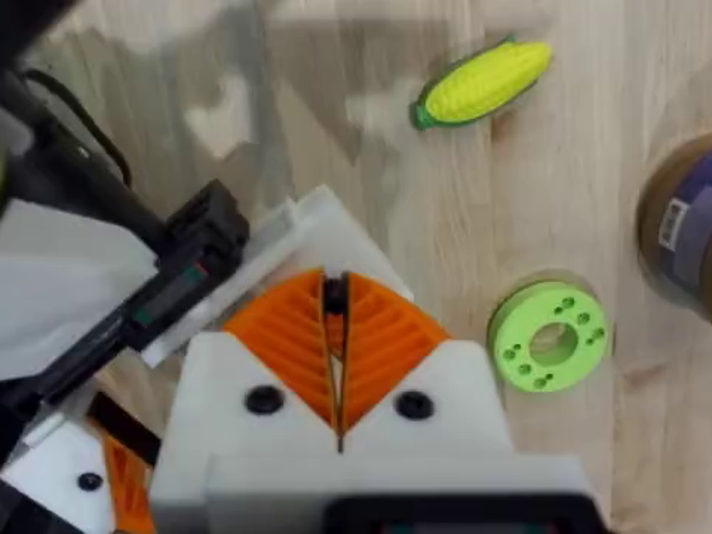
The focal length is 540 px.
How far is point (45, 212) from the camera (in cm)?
14.3
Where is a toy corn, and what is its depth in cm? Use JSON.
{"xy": [481, 82], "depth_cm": 32.5}
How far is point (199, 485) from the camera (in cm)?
11.4
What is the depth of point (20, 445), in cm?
21.9
